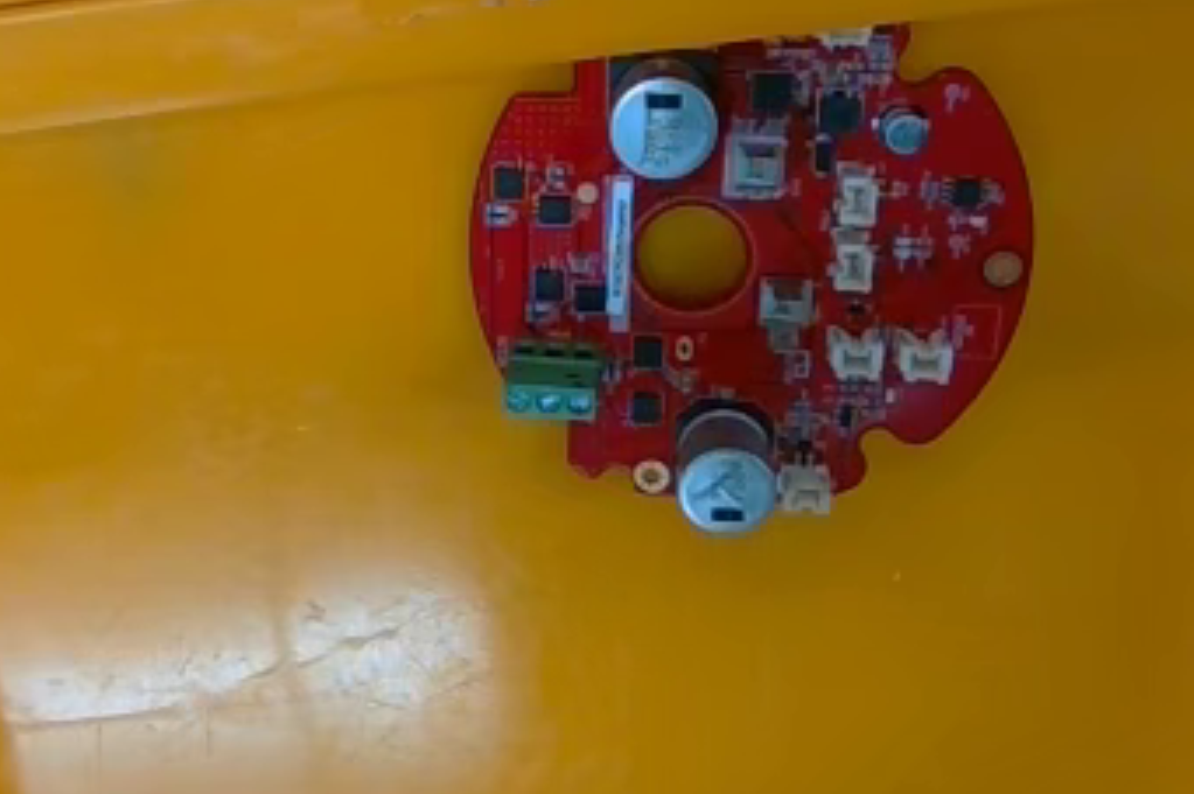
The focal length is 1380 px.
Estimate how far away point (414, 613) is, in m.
0.266
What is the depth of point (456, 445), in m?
0.253
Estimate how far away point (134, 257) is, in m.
0.240
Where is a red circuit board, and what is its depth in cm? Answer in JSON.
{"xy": [947, 253], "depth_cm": 22.3}
